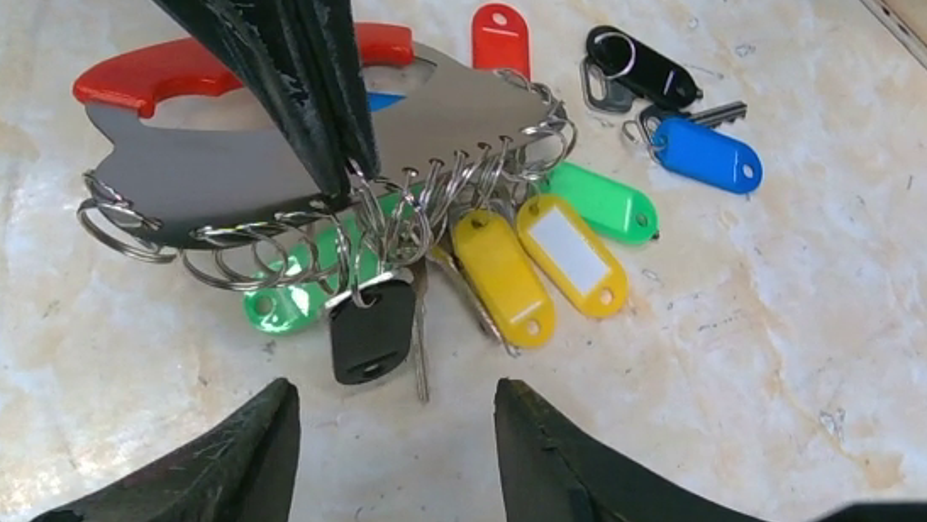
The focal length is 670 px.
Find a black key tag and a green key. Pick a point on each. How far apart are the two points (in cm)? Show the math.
Black key tag: at (624, 60), depth ≈ 25.3 cm
Green key: at (616, 209), depth ≈ 23.6 cm
Offset across the image ≈ 6.0 cm
Depth offset = 25.3 - 23.6 = 1.7 cm
Straight-line distance = √(offset across the image² + depth offset²) = √(6.0² + 1.7²) = 6.2 cm
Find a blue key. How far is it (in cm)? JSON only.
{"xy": [687, 149], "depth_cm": 25.0}
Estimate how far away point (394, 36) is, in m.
0.219
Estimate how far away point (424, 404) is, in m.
0.208
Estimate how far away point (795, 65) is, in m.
0.282
